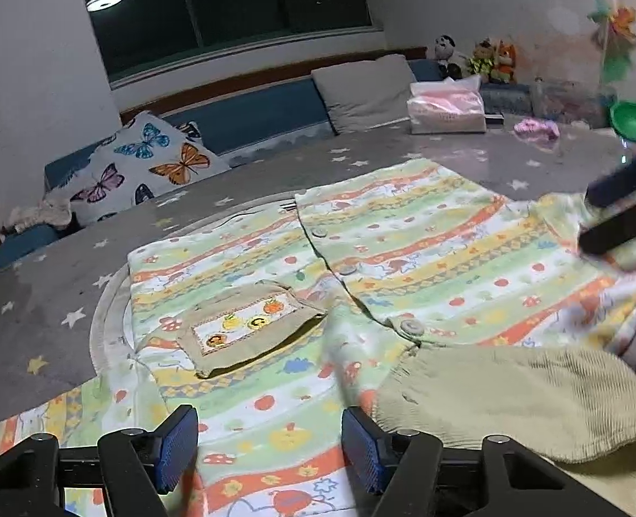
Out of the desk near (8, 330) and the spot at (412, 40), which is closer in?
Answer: Looking at the desk near (8, 330) and the spot at (412, 40), what sits nearer the lens is the desk near (8, 330).
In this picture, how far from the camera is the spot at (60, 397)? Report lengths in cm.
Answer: The distance from the camera to the spot at (60, 397) is 20 centimetres.
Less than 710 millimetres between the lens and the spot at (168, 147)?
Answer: no
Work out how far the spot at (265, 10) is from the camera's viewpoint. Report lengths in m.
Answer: Looking through the camera, the spot at (265, 10) is about 2.57 metres away.
